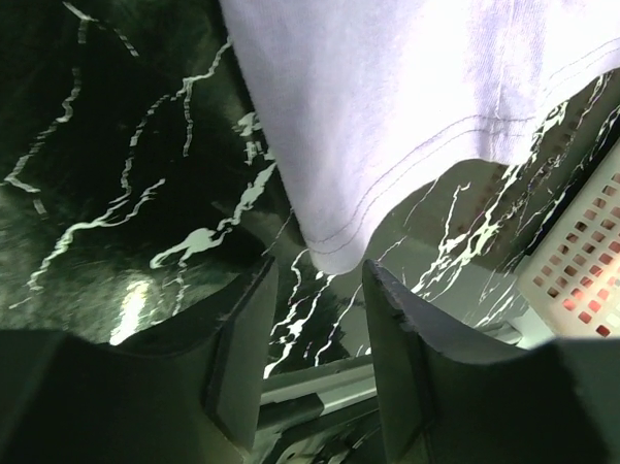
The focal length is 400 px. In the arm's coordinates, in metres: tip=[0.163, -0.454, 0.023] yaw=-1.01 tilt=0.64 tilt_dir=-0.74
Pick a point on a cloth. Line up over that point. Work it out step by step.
Cloth: at (388, 76)
Going straight down, the gripper lands at: (307, 262)
Error right in the picture ≈ 0.034 m
Error up in the picture ≈ 0.064 m
Picture right, in the arm's axes = (cos(yaw), sin(yaw)) = (cos(-1.01), sin(-1.01)) = (0.532, -0.847)
Picture up, in the arm's axes = (-sin(yaw), cos(yaw)) = (0.847, 0.532)
Move = error right × picture right + error up × picture up = 0.034 × (0.532, -0.847) + 0.064 × (0.847, 0.532) = (0.072, 0.005) m
Goal = tip + move = (0.163, -0.454) + (0.072, 0.005) = (0.235, -0.449) m
Length of the move = √(0.072² + 0.005²) = 0.072 m
Lined up already (within 0.02 m)? 0.072 ≥ 0.02, so no
